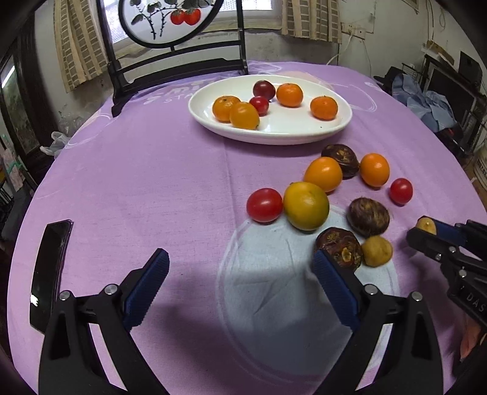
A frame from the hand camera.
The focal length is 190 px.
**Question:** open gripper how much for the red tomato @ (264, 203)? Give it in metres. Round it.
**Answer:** approximately 0.03 metres

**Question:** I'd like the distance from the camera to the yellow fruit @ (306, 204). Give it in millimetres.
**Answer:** approximately 133 millimetres

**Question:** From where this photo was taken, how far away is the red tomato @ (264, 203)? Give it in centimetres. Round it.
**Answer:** approximately 15 centimetres

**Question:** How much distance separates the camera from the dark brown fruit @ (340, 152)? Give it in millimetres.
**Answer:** approximately 179 millimetres

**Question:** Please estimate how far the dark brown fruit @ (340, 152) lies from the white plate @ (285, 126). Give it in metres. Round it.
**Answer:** approximately 0.09 metres

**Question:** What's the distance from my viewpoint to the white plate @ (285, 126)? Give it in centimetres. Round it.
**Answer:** approximately 24 centimetres

